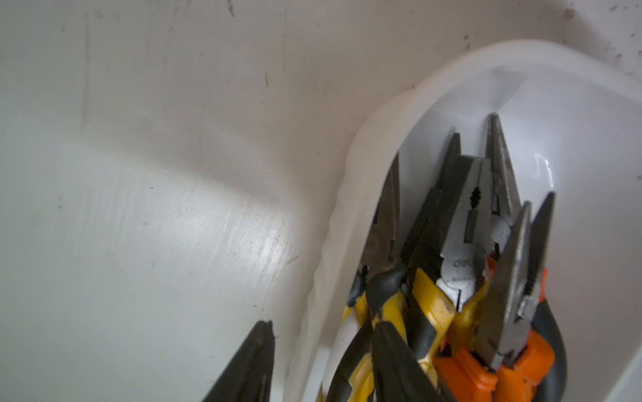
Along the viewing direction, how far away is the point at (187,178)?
About 0.130m
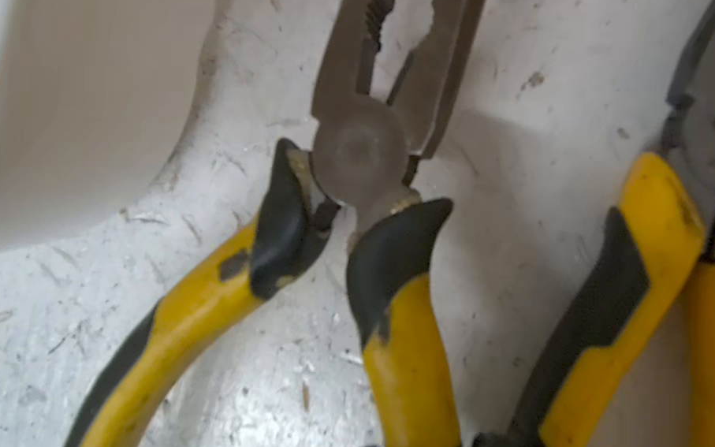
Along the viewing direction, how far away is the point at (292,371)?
About 0.132m
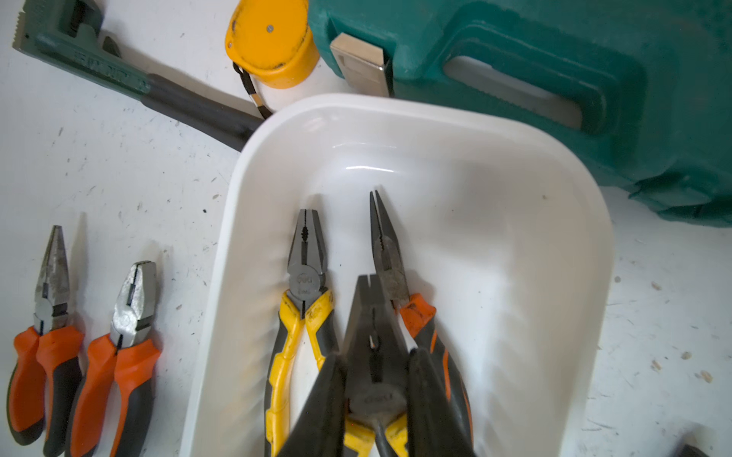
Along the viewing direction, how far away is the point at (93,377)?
About 0.181m
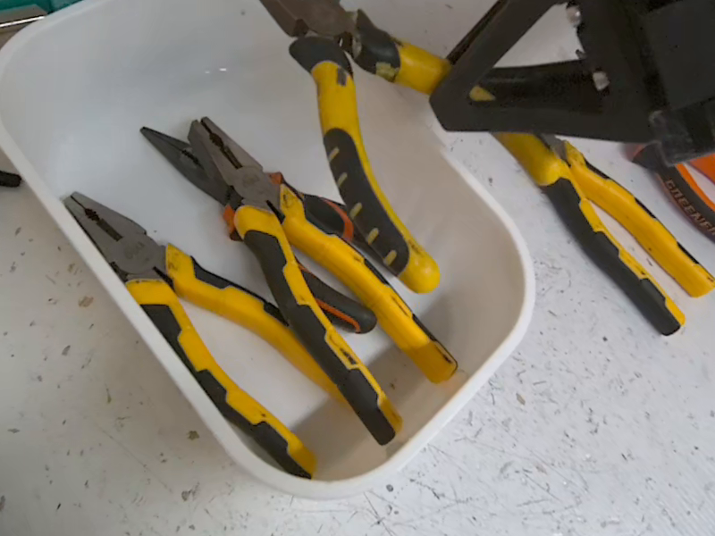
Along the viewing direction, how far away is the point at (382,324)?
About 0.301m
